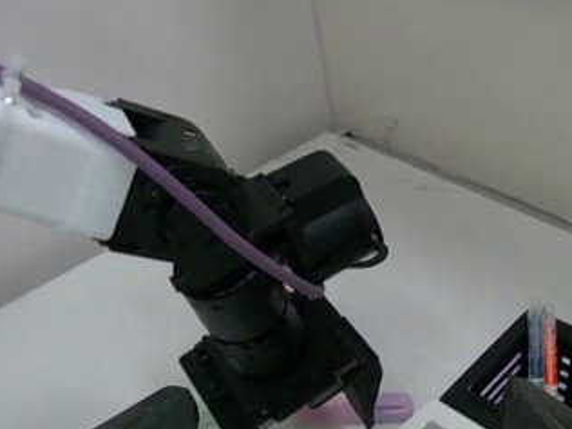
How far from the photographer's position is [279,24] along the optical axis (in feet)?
3.13

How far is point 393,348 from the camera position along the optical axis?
645mm

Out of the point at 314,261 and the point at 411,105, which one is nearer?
the point at 314,261

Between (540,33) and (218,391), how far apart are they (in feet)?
1.58

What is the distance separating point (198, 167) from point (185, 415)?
24.4cm

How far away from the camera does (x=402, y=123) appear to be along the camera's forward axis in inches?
36.98

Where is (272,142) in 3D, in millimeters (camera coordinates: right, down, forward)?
(-16, -97, 1006)

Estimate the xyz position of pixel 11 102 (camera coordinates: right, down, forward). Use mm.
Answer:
(-116, -47, 328)

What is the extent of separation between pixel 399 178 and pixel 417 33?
17.0cm

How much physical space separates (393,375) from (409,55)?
425 mm

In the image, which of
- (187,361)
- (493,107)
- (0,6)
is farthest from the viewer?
(493,107)

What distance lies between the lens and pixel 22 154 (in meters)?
0.33

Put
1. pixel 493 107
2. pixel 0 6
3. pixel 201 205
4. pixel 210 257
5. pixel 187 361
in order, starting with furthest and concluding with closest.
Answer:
pixel 493 107, pixel 0 6, pixel 187 361, pixel 210 257, pixel 201 205

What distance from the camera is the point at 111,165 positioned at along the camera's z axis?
354mm

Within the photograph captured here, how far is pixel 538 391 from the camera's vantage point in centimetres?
12.5

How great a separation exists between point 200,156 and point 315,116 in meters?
0.67

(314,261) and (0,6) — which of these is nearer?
(314,261)

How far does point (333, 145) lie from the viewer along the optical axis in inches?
38.45

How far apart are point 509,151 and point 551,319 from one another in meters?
0.40

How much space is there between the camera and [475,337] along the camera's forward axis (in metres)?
0.64

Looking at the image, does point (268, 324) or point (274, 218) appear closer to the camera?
point (274, 218)

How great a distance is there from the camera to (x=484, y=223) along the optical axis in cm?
78.6

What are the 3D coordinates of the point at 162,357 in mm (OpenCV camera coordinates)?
(-116, 136, 683)
